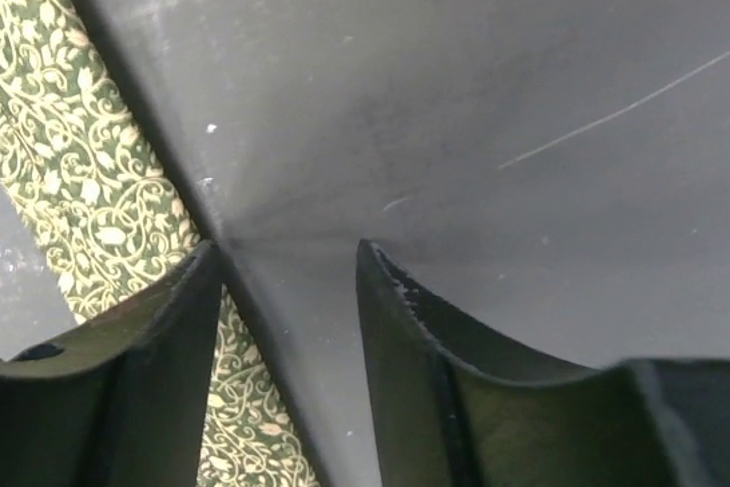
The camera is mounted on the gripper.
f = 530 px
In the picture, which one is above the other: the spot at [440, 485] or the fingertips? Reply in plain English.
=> The fingertips appear above the spot at [440, 485] in the picture.
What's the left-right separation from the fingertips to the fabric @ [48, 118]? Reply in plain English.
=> The horizontal offset in the image from the tool tip to the fabric @ [48, 118] is 7 cm left.
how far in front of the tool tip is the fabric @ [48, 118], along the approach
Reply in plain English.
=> The axial distance from the jaws to the fabric @ [48, 118] is 3 cm.
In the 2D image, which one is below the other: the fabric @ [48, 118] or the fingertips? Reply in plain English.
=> In the 2D image, the fingertips are below the fabric @ [48, 118].
